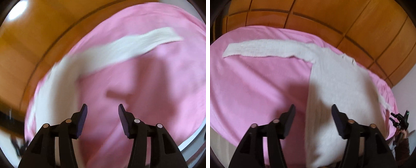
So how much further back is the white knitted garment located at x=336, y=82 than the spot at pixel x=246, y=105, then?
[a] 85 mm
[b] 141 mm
b
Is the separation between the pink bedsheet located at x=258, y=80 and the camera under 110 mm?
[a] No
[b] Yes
a
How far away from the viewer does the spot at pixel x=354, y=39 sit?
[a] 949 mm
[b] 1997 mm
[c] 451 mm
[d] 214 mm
c
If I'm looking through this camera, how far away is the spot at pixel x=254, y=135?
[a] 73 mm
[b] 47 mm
b
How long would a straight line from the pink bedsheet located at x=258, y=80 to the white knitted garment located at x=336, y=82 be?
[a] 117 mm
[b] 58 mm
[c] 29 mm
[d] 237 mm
d
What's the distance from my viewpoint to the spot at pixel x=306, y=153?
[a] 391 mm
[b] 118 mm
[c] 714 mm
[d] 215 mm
b
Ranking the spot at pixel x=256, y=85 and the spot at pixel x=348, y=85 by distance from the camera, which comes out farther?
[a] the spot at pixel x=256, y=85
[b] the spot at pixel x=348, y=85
b
